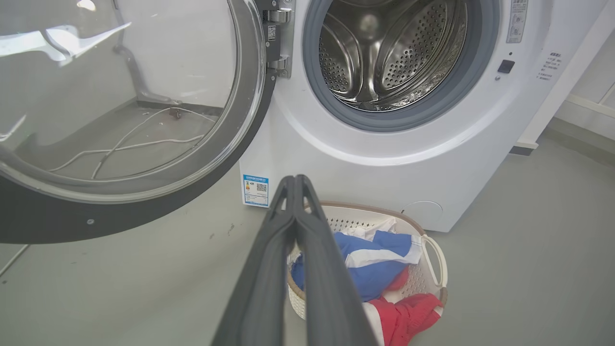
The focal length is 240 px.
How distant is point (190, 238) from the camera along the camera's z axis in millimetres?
623

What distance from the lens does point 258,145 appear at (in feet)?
1.82

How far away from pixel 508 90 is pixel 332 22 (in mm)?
516

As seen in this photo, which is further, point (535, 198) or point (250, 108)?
point (535, 198)

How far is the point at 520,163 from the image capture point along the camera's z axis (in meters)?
1.06

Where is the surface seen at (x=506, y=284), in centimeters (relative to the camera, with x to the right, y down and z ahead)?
(53.4, 30.9, 58.9)

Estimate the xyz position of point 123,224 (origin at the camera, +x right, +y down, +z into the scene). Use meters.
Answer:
(-0.256, 0.081, 0.326)

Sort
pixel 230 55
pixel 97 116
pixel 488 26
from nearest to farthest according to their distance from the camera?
1. pixel 97 116
2. pixel 230 55
3. pixel 488 26

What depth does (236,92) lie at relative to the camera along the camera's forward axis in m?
0.33

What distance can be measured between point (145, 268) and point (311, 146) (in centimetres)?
48.8

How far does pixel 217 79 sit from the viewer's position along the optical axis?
0.32m

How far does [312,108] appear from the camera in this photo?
0.51m

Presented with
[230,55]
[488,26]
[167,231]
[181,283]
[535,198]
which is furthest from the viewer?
[535,198]

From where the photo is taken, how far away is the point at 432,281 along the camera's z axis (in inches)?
17.43

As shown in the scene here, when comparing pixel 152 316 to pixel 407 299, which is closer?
pixel 407 299

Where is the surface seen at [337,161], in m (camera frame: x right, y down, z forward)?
(0.077, -0.013, 0.557)

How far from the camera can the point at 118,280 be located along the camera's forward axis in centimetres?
51.9

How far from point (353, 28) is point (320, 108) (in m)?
0.40

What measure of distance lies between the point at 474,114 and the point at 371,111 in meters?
0.21

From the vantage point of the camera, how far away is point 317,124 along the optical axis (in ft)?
1.73

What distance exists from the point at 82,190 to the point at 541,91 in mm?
701

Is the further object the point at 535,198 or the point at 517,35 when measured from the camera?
the point at 535,198

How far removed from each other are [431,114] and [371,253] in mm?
317
